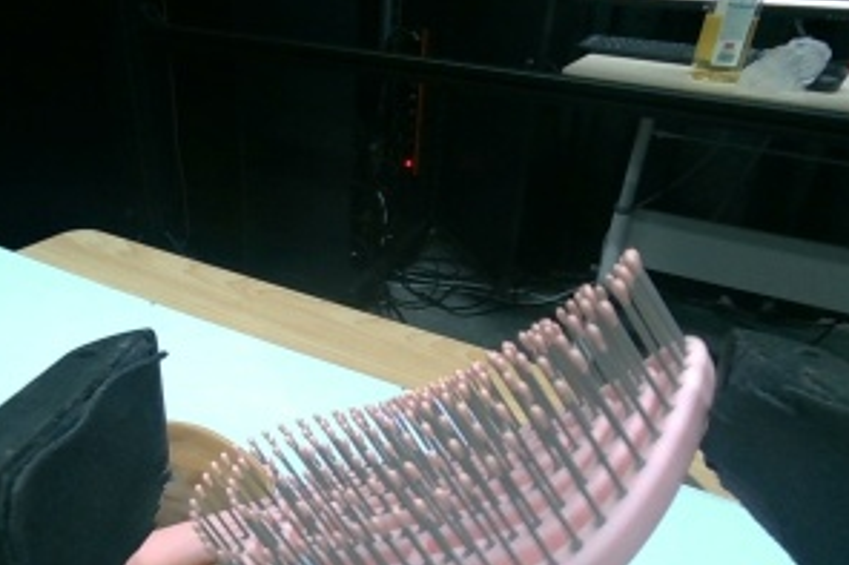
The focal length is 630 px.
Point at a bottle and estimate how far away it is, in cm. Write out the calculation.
Location: (727, 27)
Edges: (707, 19), (754, 32)
Span in the image = sqrt((754 - 707)^2 + (32 - 19)^2) = 49 px
Real span: about 7.3 cm
Distance = focal length * real span / span in the image = 630 * 7.3 / 49 = 93.9 cm
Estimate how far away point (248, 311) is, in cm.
47.6
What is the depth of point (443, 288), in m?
1.89
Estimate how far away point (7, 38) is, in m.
1.14
